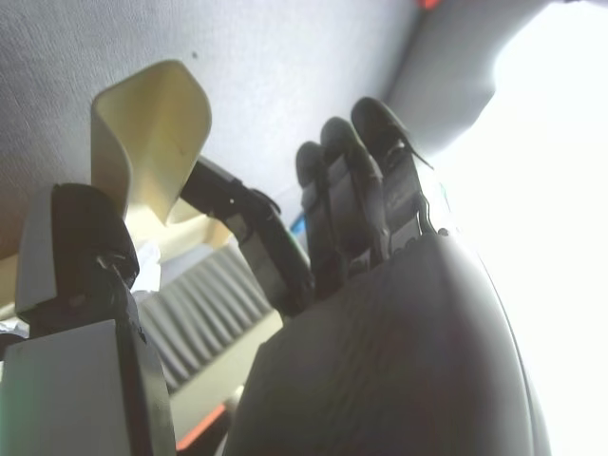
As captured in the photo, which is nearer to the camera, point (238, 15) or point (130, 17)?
point (130, 17)

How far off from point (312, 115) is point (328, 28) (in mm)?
75

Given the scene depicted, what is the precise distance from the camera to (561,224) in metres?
0.353

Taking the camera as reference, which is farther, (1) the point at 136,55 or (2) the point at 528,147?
(2) the point at 528,147

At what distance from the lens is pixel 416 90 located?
34.8 cm

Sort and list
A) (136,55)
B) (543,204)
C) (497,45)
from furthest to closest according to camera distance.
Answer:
(543,204)
(497,45)
(136,55)

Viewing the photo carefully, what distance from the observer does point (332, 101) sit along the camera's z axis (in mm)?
286

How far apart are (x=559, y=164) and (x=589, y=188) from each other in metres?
0.038

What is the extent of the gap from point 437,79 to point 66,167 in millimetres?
327

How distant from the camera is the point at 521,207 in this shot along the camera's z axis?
14.56 inches

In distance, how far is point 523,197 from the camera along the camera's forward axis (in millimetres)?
358

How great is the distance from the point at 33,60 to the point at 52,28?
0.013 metres

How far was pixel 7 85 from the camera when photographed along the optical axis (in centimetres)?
10.1

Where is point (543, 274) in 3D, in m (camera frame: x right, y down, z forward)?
(0.291, 0.042, 0.414)

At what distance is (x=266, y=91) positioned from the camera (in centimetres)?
20.8

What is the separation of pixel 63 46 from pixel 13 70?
1.8 centimetres

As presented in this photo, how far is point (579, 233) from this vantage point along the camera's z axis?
0.345m

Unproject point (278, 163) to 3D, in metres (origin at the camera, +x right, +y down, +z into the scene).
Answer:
(-0.044, -0.074, 0.294)

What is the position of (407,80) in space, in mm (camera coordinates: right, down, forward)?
(91, -181, 348)

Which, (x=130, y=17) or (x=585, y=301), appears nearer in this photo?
(x=130, y=17)

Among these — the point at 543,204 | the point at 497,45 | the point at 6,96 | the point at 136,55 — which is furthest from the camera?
the point at 543,204

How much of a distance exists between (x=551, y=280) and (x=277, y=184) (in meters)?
0.378

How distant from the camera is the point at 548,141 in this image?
298 mm
